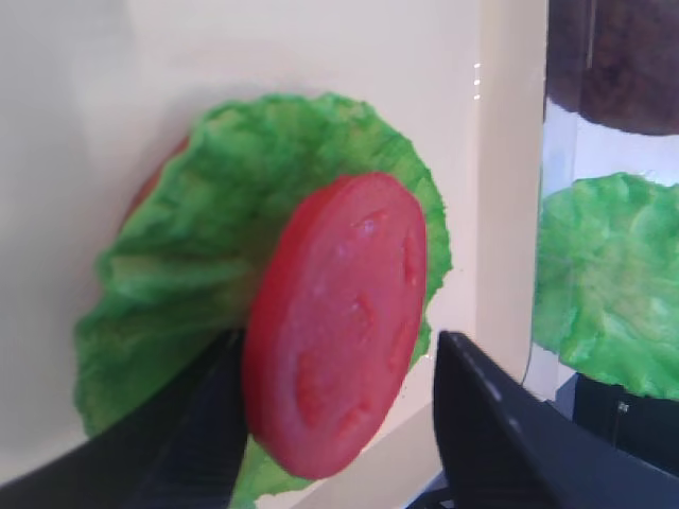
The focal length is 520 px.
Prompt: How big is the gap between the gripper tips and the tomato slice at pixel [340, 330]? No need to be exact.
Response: 6 mm

